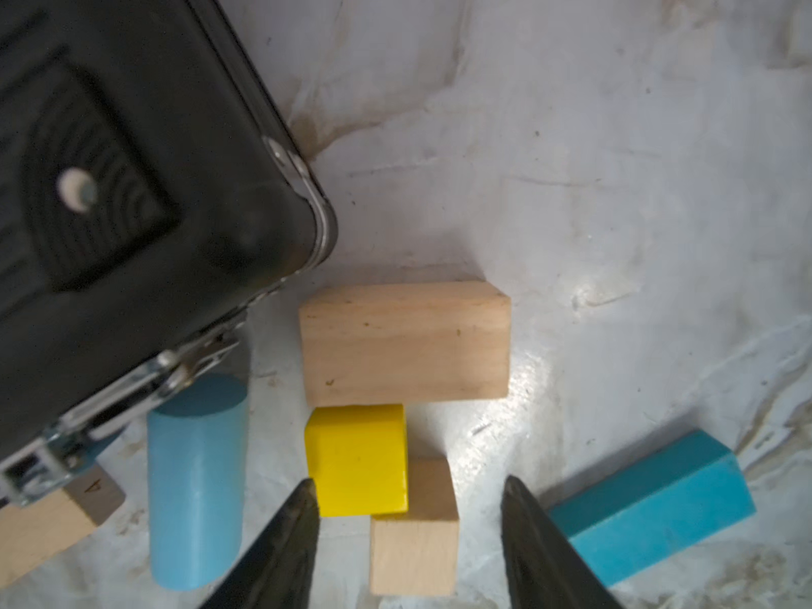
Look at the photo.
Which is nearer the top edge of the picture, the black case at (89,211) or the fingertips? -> The black case at (89,211)
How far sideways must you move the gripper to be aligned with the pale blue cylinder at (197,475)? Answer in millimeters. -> Left: 69 millimeters
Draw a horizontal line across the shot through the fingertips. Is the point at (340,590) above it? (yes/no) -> No
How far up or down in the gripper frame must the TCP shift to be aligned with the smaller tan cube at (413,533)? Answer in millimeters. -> Down: 24 millimeters
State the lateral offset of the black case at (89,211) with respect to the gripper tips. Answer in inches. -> Left: 2.1 inches
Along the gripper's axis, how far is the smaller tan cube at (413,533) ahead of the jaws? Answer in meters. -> 0.005 meters
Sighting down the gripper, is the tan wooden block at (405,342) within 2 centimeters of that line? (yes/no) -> No
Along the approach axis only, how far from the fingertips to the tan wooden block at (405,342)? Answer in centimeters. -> 2.0 centimeters
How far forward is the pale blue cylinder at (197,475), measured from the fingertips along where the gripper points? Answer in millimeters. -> 11 millimeters
